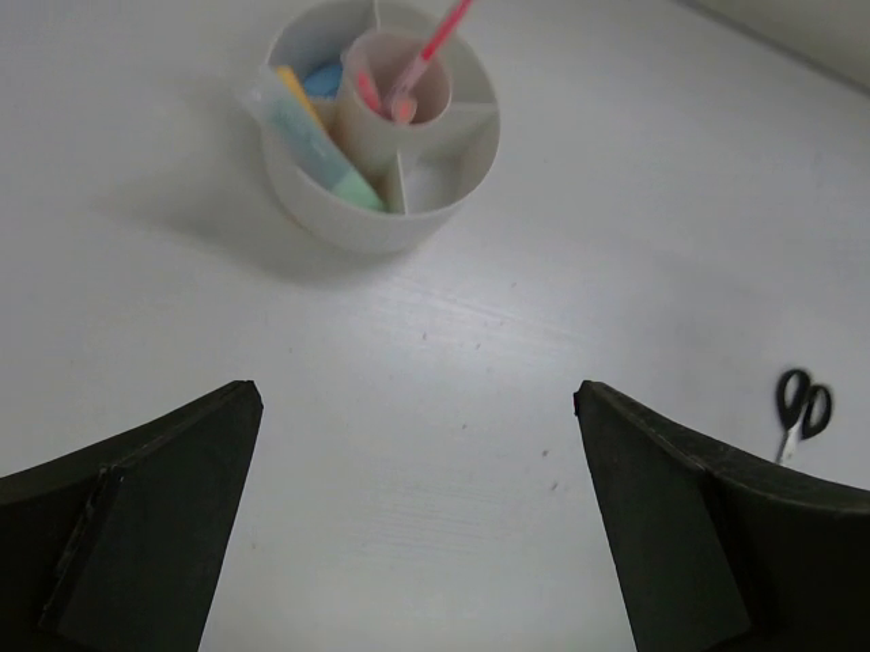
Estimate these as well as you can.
<question>Please estimate how far the low round white divided cup at column 460, row 148 lies ahead of the gripper tips along its pointing axis.</question>
<answer>about 10.8 inches</answer>
<question>Please estimate how far the pink pen at column 412, row 74 lies ahead of the gripper tips along its pointing axis.</question>
<answer>about 9.1 inches</answer>
<question>Test item: indicate whether the low round white divided cup at column 460, row 148 is located left or right of the gripper.</question>
<answer>right</answer>
